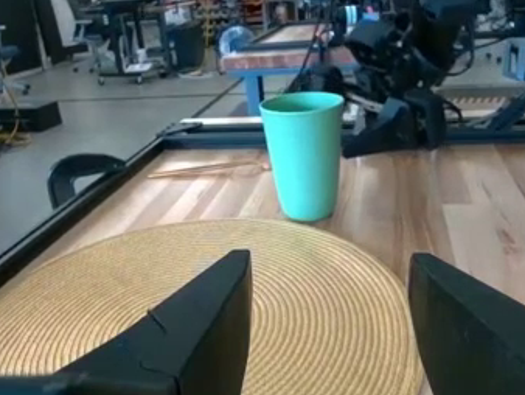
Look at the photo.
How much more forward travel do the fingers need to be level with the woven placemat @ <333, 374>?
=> 168 mm
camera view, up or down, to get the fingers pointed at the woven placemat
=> down
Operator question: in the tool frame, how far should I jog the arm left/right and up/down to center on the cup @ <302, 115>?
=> left 4 mm / down 39 mm
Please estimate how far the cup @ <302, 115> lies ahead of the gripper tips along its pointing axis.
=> 372 mm
